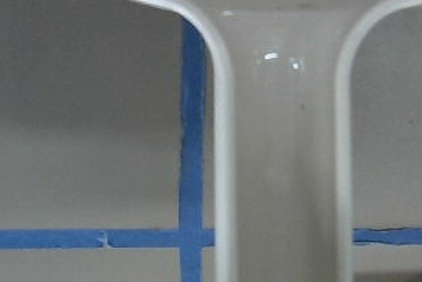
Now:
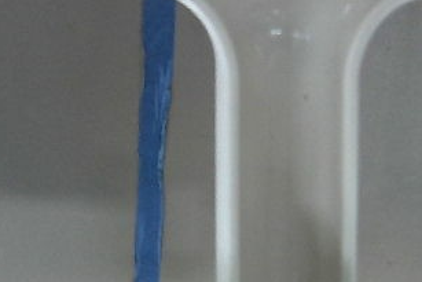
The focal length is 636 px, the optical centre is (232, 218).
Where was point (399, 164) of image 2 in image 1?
[417, 27]
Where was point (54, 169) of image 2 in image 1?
[110, 38]
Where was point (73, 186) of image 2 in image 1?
[126, 53]
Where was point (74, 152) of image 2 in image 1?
[127, 21]
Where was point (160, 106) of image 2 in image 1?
out of view
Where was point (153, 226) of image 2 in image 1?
[196, 89]
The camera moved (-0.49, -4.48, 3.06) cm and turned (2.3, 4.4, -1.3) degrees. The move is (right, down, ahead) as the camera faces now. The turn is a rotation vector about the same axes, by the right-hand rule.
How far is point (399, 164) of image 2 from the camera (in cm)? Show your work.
Same point in image 1: (417, 27)
Lens distortion: small
Corrected for the turn = (417, 27) rotated by (-2.3, -4.4, 1.3) degrees = (367, 61)
Parallax in y = 61 - 164 = -103 px
Pixels from centre = 61 - 218 = -157 px
Depth = (focal length × move down - pixels from centre × move ahead) / parallax = (636 × (-4.48) - (-157) × 3.06) / (-103) = (-2849.28 - (-480.42)) / (-103) = -2368.86 / (-103) = 23.0 cm
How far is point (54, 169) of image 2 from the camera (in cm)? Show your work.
Same point in image 1: (110, 38)
Lens distortion: small
Corrected for the turn = (110, 38) rotated by (-2.3, -4.4, 1.3) degrees = (64, 59)
Parallax in y = 59 - 169 = -110 px
Pixels from centre = 59 - 218 = -159 px
Depth = (focal length × move down - pixels from centre × move ahead) / parallax = (636 × (-4.48) - (-159) × 3.06) / (-110) = (-2849.28 - (-486.54)) / (-110) = -2362.74 / (-110) = 21.5 cm
